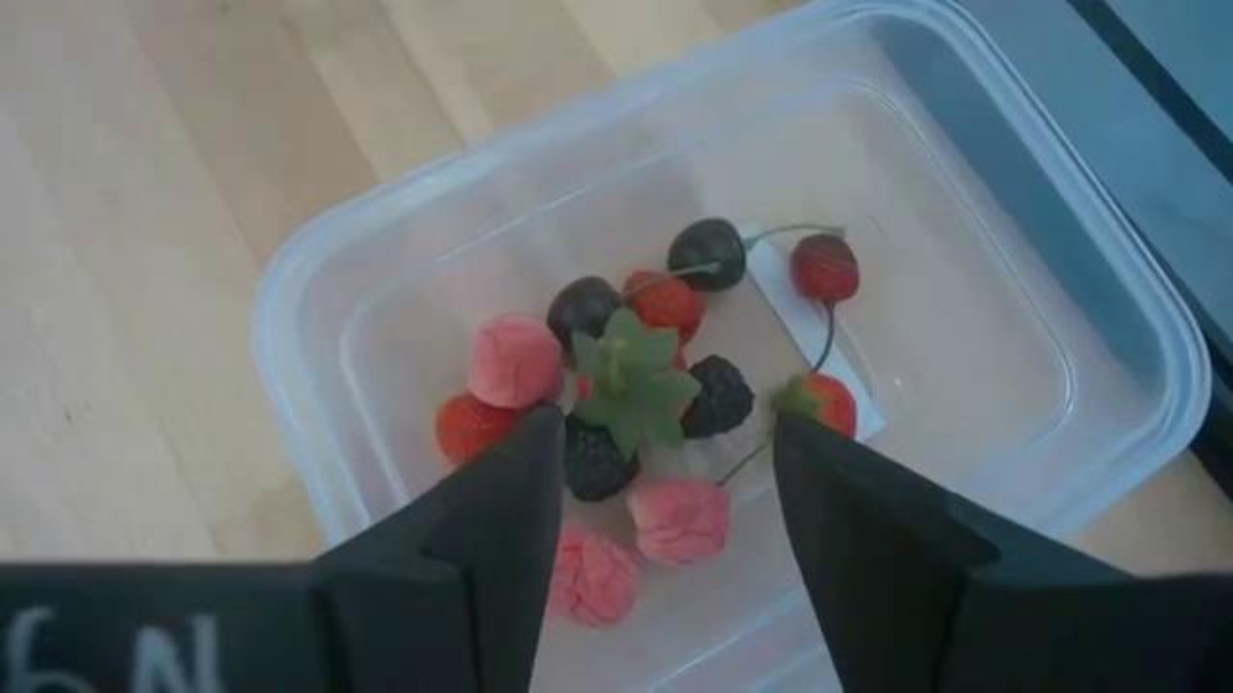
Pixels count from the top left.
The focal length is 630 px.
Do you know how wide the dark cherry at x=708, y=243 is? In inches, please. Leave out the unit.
0.9

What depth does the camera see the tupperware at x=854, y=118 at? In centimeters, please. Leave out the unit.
22.8

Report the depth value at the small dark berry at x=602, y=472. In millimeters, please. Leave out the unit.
175

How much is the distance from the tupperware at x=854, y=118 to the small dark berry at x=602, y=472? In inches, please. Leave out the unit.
6.3

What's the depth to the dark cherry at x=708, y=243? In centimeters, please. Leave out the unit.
19.3

